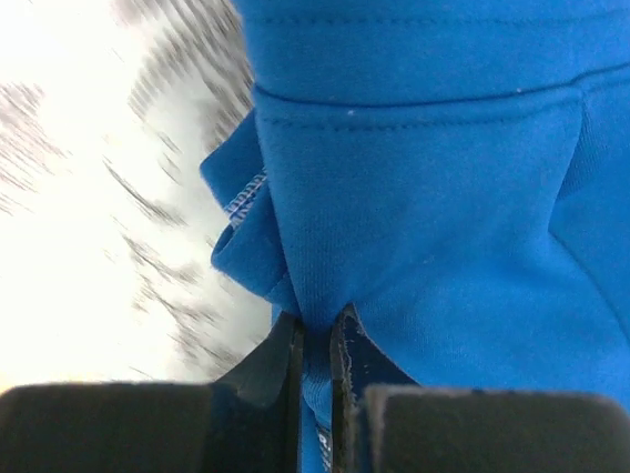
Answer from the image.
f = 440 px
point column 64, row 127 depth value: 5.7 inches
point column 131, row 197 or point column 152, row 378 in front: point column 131, row 197
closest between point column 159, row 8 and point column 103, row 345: point column 159, row 8
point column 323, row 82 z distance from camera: 4.8 inches
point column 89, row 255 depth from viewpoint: 6.3 inches
